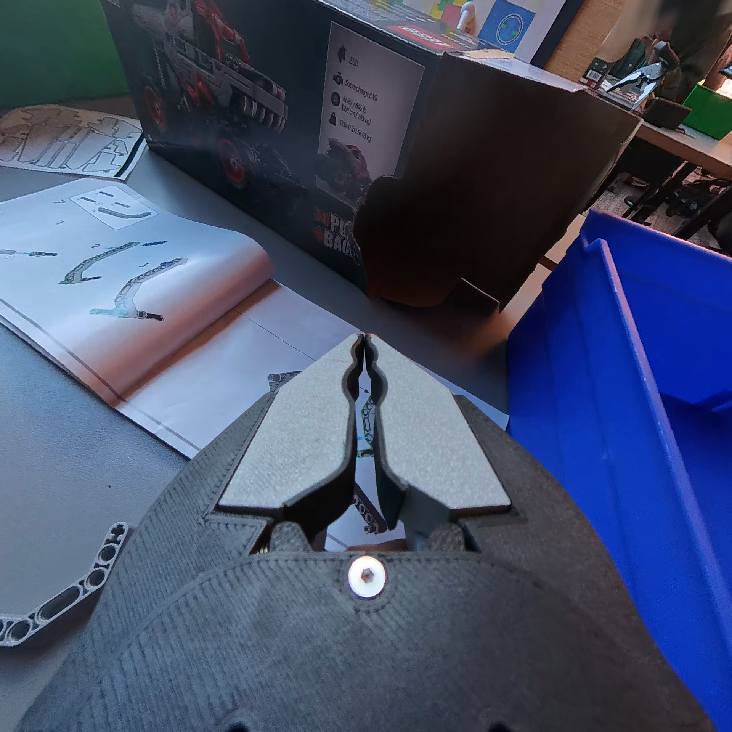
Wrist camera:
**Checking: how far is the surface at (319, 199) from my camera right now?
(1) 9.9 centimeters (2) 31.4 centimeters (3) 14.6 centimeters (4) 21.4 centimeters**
4

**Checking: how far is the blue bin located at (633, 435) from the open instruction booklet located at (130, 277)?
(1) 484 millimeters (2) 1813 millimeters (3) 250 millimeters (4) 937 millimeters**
3

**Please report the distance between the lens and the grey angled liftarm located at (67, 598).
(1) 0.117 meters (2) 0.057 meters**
1

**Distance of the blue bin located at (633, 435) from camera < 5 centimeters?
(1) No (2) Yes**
1

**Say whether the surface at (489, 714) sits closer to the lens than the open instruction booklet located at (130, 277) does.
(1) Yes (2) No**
1

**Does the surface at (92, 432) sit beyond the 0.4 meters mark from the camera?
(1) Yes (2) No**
2

